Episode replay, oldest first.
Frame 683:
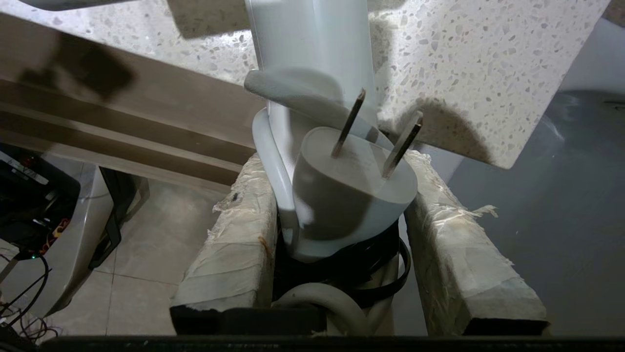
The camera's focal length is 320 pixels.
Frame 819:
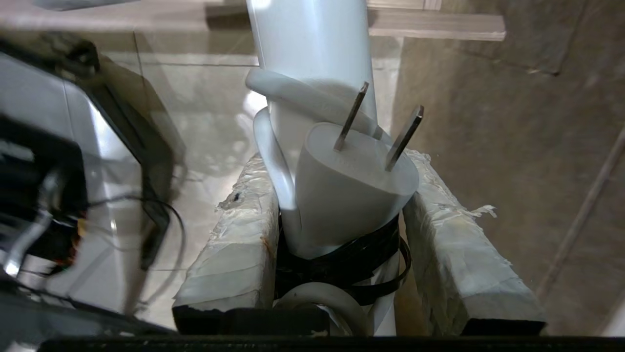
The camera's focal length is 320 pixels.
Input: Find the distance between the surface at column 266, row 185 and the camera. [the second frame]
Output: About 9.0 cm
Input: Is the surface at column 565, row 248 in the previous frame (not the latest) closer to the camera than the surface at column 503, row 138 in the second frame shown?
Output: No
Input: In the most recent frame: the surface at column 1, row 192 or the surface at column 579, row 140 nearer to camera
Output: The surface at column 579, row 140
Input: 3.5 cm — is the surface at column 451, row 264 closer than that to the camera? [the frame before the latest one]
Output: No
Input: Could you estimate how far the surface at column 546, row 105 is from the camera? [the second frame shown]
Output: About 30.9 cm
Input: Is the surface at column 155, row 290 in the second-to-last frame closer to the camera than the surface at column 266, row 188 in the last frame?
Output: No
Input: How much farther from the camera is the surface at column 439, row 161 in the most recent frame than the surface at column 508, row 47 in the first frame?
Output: 34.8 cm
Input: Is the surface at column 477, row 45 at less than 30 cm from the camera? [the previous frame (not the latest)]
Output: Yes
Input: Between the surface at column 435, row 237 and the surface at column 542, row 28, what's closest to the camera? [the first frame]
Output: The surface at column 435, row 237
